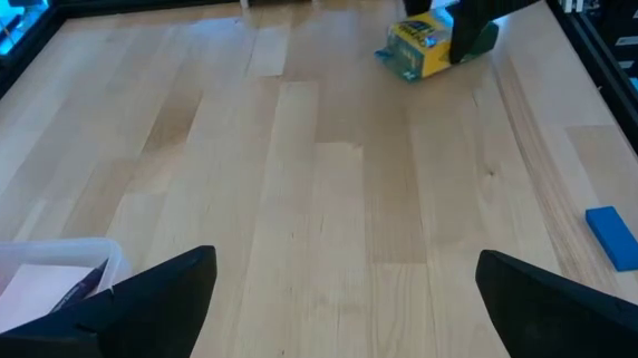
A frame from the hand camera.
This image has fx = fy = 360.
width of the small blue block at pixel (617, 236) in millimetres? No need to be exact. 25
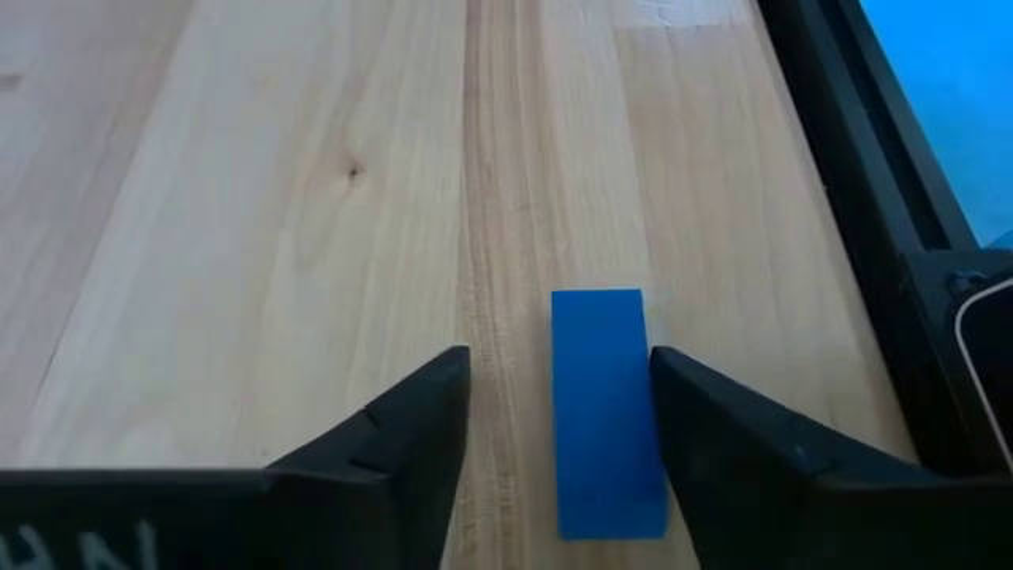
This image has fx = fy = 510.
width of the small blue eraser at pixel (605, 414) in millimetres? No need to be exact. 20
